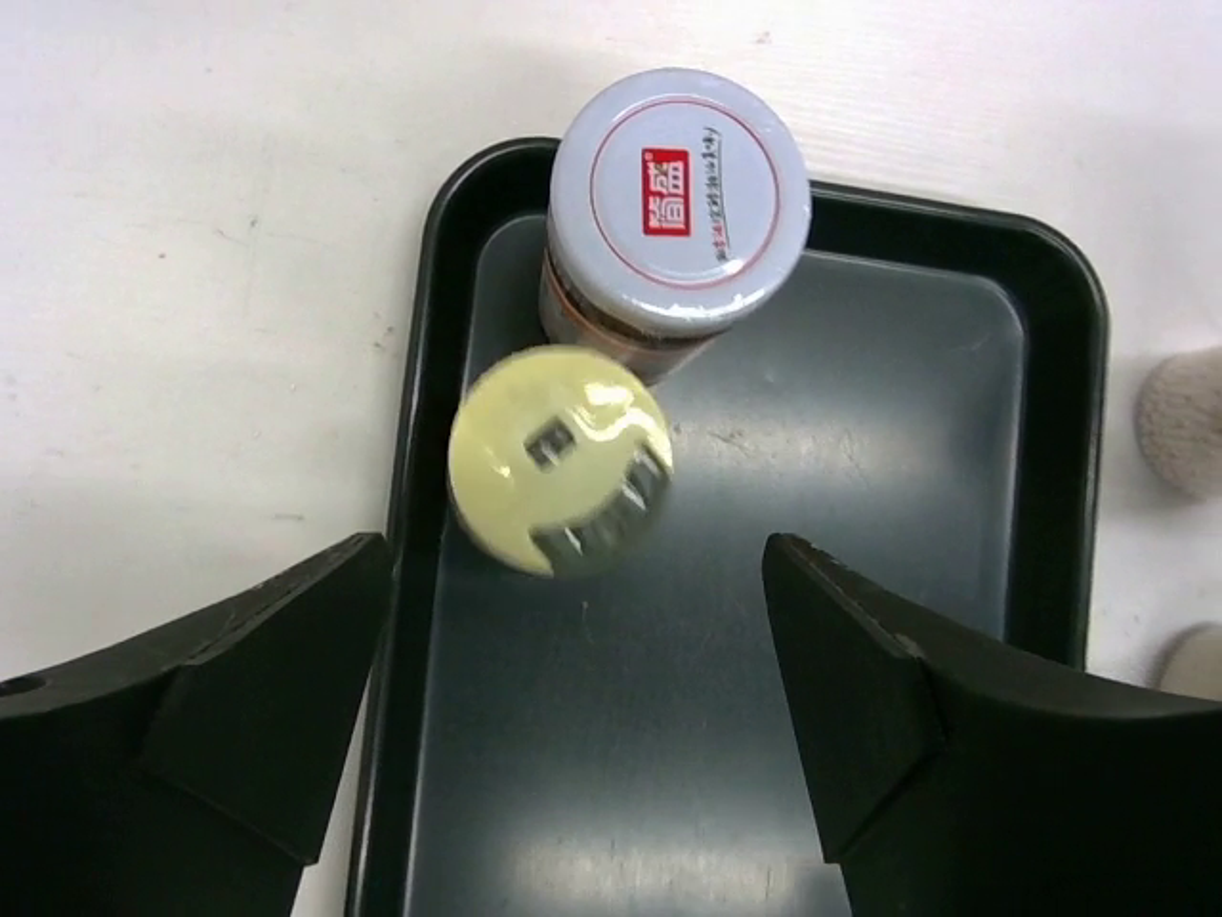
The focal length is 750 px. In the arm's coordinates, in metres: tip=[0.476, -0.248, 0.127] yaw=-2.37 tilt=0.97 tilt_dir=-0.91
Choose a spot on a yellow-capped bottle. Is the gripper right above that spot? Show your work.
Yellow-capped bottle: at (560, 463)
Where the gripper would land: (570, 551)
Gap right in the picture ≈ -0.002 m
Gap up in the picture ≈ 0.018 m
Picture right, in the arm's axes = (cos(yaw), sin(yaw)) = (cos(-2.37), sin(-2.37)) = (-0.717, -0.697)
Picture up, in the arm's axes = (-sin(yaw), cos(yaw)) = (0.697, -0.717)
Move = gap right · picture right + gap up · picture up = -0.002 · (-0.717, -0.697) + 0.018 · (0.697, -0.717) = (0.014, -0.012) m
Target = tip + move = (0.476, -0.248) + (0.014, -0.012) = (0.490, -0.260) m
Length of the move = √(0.014² + (-0.012)²) = 0.018 m
Lined up (within 0.02 m)? 0.018 < 0.02, so yes
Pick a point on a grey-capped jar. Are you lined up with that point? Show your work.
Grey-capped jar: at (680, 191)
Where the gripper would land: (570, 551)
Gap right in the picture ≈ 0.026 m
Gap up in the picture ≈ 0.082 m
Picture right, in the arm's axes = (cos(yaw), sin(yaw)) = (cos(-2.37), sin(-2.37)) = (-0.717, -0.697)
Picture up, in the arm's axes = (-sin(yaw), cos(yaw)) = (0.697, -0.717)
Move = gap right · picture right + gap up · picture up = 0.026 · (-0.717, -0.697) + 0.082 · (0.697, -0.717) = (0.039, -0.077) m
Target = tip + move = (0.476, -0.248) + (0.039, -0.077) = (0.515, -0.325) m
Length of the move = √(0.039² + (-0.077)²) = 0.086 m
Lined up (within 0.02 m)? 0.086 ≥ 0.02, so no
